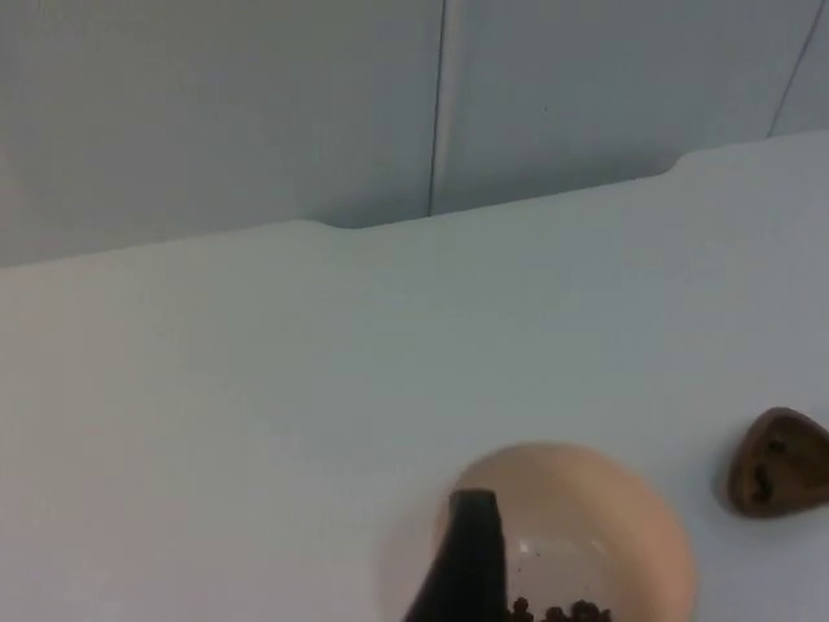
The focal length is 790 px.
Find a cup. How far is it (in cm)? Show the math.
Location: (777, 461)
Edges: (774, 408), (774, 516)
Size in the image = 516 - 408 = 108 px
Actual size ≈ 7.9 cm
Distance = focal length × actual size / size in the image = 790 × 7.9 / 108 = 57.8 cm
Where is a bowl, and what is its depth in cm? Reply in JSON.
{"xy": [583, 507], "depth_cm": 49.6}
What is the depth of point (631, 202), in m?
0.79
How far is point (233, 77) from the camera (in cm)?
60.9
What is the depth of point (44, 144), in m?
0.60
